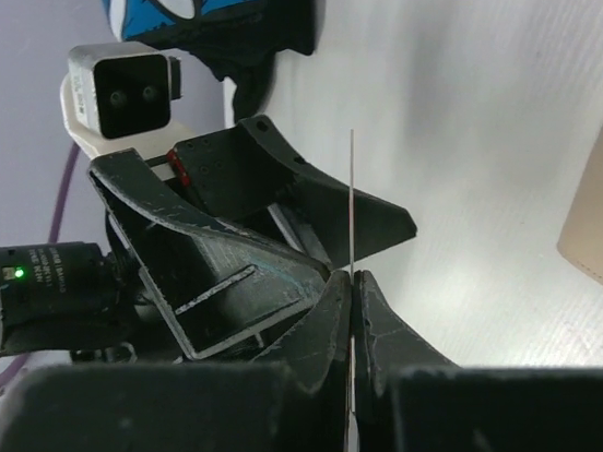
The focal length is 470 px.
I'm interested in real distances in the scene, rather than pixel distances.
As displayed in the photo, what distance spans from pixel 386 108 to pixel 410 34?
0.183 feet

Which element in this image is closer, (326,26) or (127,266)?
(127,266)

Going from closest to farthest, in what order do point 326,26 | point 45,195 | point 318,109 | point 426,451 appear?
point 426,451 → point 326,26 → point 318,109 → point 45,195

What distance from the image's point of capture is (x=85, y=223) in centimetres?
69.5

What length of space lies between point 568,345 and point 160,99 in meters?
0.26

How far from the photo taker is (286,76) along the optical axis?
0.46 metres

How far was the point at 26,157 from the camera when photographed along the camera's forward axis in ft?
2.03

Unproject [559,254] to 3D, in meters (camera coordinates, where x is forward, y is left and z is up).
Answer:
(0.228, -0.133, -0.015)

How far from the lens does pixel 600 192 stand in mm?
184

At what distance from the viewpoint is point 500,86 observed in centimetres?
23.5

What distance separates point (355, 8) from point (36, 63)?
1.316 ft

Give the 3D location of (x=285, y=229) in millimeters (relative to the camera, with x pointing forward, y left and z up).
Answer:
(260, 8, -2)

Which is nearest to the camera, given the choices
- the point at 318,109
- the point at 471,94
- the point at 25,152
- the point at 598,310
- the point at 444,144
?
the point at 598,310

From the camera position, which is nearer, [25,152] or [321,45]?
[321,45]

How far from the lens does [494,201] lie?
0.26 m

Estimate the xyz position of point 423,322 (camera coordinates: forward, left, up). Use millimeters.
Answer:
(356, -95, -75)

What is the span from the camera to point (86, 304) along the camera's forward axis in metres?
0.28

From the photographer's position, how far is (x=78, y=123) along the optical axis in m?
0.26

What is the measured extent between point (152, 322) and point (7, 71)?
0.40 metres

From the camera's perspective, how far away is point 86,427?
33mm

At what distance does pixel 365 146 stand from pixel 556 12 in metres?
0.18

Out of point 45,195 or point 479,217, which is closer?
point 479,217

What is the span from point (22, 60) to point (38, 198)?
18.3 centimetres
